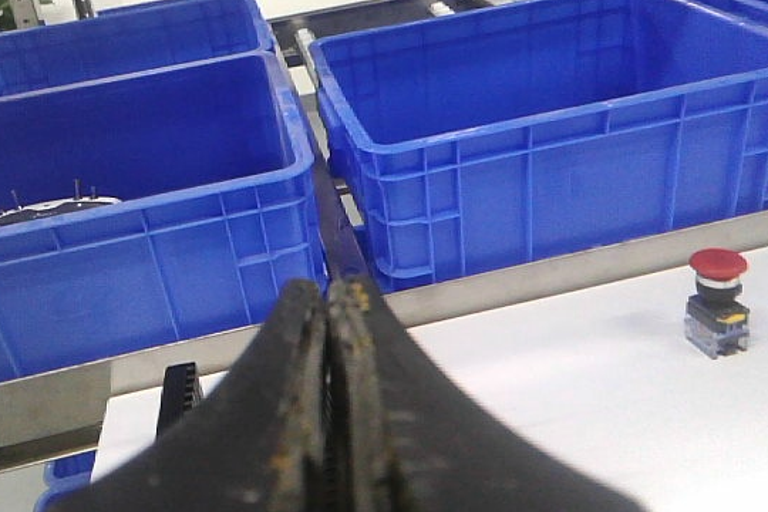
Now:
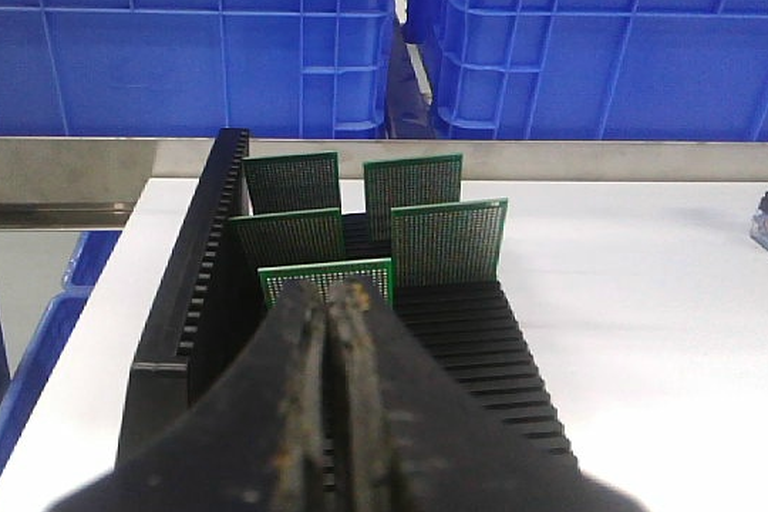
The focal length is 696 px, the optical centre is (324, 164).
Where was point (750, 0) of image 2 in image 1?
[631, 115]
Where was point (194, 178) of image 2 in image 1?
[154, 388]
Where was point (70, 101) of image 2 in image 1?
[15, 344]
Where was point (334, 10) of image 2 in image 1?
[256, 207]
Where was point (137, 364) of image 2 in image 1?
out of view
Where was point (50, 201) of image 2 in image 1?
[14, 441]
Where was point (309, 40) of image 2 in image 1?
[237, 237]
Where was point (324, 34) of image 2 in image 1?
[251, 229]
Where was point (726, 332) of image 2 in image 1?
[681, 466]
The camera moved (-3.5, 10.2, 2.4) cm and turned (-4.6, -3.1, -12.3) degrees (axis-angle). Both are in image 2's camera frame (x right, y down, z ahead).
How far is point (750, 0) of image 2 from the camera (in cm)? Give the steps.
Match in image 1: (631, 115)
Lens distortion: small
Corrected for the turn = (631, 115) rotated by (4.6, 3.1, 12.3) degrees = (688, 130)
Parallax in y = 130 − 0 = 130 px
Pixels from centre = 130 − 164 = -34 px
Depth = (focal length × move down − pixels from centre × move ahead) / parallax = (696 × 10.2 − (-34) × 2.4) / 130 = (7099.2 − (-81.6)) / 130 = 7180.8 / 130 = 55.2 cm
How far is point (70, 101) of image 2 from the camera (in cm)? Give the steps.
Match in image 1: (15, 344)
Lens distortion: small
Corrected for the turn = (15, 344) rotated by (4.6, 3.1, 12.3) degrees = (39, 219)
Parallax in y = 219 − 101 = 118 px
Pixels from centre = 219 − 164 = 55 px
Depth = (focal length × move down − pixels from centre × move ahead) / parallax = (696 × 10.2 − 55 × 2.4) / 118 = (7099.2 − 132) / 118 = 6967.2 / 118 = 59.0 cm
